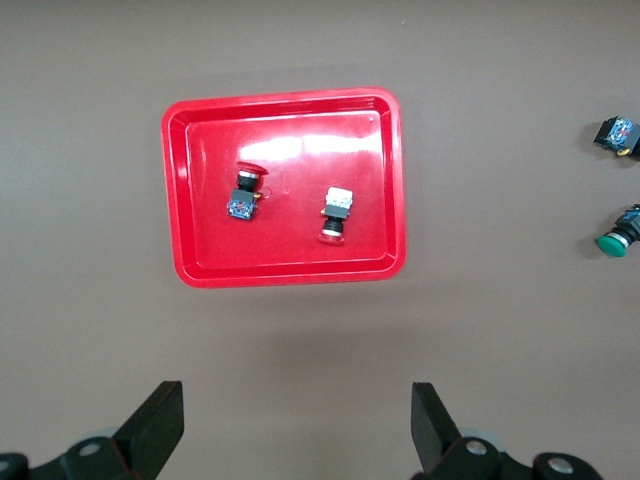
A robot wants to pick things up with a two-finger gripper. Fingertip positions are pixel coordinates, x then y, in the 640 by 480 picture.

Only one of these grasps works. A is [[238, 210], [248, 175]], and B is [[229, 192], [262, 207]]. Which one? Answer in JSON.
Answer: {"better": "B", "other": "too_narrow"}

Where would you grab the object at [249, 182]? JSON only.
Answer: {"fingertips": [[228, 187], [267, 201]]}

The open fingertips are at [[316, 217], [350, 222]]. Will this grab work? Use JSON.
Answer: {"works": true}

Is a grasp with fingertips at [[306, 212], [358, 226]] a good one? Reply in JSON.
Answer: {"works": true}

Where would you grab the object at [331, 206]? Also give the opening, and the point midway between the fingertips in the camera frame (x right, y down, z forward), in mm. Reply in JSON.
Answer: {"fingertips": [[314, 210], [352, 220]], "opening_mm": 57, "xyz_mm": [15, -42, 561]}

